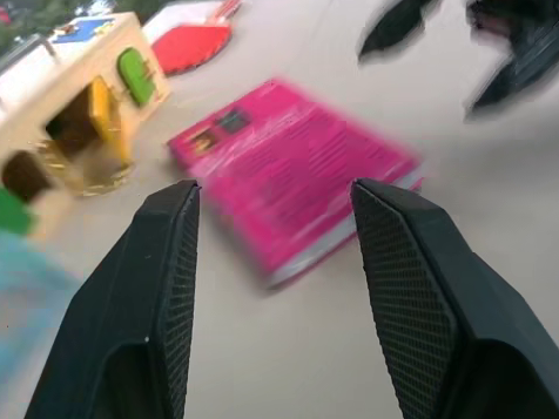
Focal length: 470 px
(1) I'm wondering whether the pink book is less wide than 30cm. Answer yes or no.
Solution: Yes.
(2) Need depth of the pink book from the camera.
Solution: 43.1cm.
